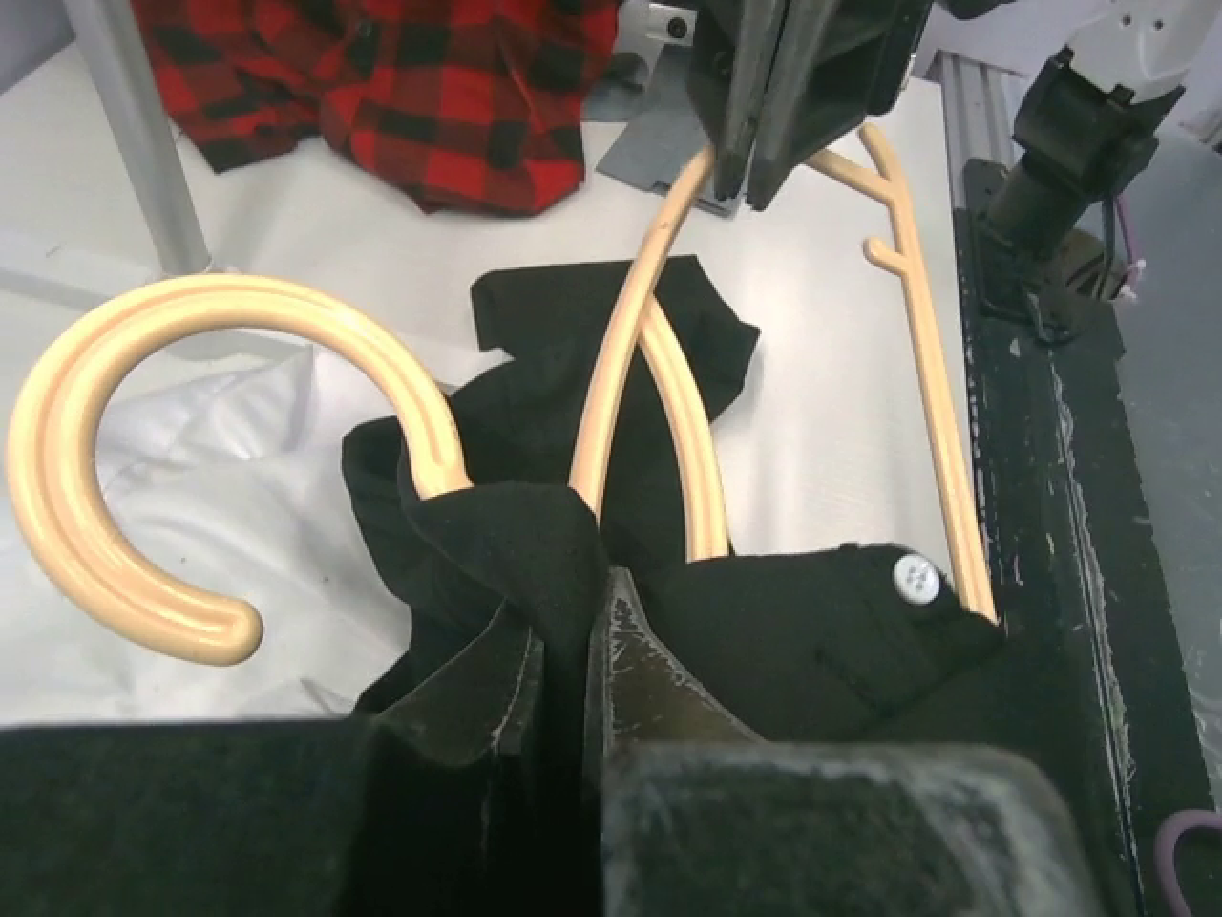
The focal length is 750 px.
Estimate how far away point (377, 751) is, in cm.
3.6
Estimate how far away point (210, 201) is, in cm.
49.0
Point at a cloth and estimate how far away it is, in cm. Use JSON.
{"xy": [447, 96], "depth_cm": 54.6}
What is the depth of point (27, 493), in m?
0.099
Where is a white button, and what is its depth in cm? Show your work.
Location: (913, 577)
Endpoints: (916, 554), (916, 604)
Size in pixels = 604 - 554 = 50 px
True size ~ 1.1 cm
Depth = focal length * true size / size in pixels = 750 * 1.1 / 50 = 16.5 cm
